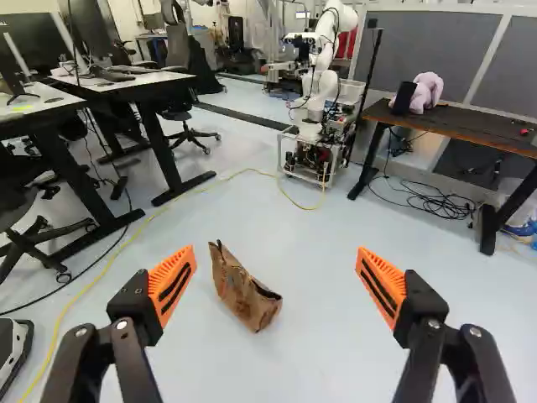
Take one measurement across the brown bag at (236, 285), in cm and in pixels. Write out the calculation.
True size ≈ 33.8 cm
Opposite edges: (212, 264), (272, 318)
Apparent size = √((272 - 212)² + (318 - 264)²) = 81 px
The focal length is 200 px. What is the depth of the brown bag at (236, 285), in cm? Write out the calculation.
Depth = focal length × true size / apparent size = 200 × 33.8 / 81 = 83.5 cm
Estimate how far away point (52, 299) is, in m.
0.973
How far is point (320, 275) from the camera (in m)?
1.097
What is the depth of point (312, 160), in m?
1.667
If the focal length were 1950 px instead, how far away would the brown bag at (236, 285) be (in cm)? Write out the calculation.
Depth = focal length × true size / apparent size = 1950 × 33.8 / 81 = 813.7 cm
